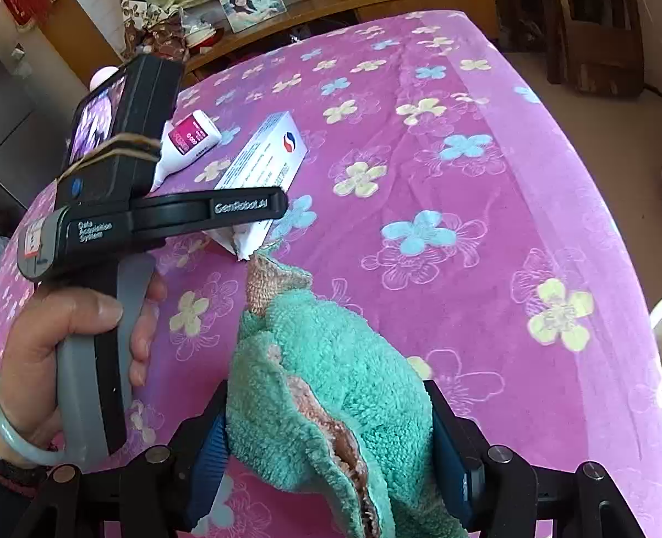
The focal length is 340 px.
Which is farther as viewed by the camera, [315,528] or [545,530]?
[315,528]

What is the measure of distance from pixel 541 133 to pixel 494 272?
0.469ft

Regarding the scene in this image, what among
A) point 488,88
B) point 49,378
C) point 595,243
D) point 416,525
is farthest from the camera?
point 488,88

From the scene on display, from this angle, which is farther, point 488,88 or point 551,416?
point 488,88

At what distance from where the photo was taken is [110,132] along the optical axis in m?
0.119

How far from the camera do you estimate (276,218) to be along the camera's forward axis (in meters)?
0.188

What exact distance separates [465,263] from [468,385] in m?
0.068

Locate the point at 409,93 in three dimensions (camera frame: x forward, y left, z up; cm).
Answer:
(29.9, -7.7, 17.5)

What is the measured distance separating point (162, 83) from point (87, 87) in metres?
2.132

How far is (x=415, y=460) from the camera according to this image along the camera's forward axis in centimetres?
8.1

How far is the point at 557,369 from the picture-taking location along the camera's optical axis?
12.7 centimetres

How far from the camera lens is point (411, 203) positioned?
21.4 cm

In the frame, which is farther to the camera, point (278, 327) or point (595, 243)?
point (595, 243)

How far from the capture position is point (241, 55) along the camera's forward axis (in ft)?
3.975

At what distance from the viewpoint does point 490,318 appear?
154mm

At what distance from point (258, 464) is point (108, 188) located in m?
0.118

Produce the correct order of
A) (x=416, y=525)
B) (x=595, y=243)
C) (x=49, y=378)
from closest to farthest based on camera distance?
(x=416, y=525) < (x=49, y=378) < (x=595, y=243)

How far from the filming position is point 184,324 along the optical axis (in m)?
0.223

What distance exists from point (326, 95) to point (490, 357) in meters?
0.327

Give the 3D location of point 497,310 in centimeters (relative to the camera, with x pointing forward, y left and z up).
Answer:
(15.5, -8.3, -1.9)

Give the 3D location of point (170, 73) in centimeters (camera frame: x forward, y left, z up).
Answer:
(13.7, 7.9, 10.1)

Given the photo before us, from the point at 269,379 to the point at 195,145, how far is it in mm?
338

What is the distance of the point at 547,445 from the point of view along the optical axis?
0.110 m
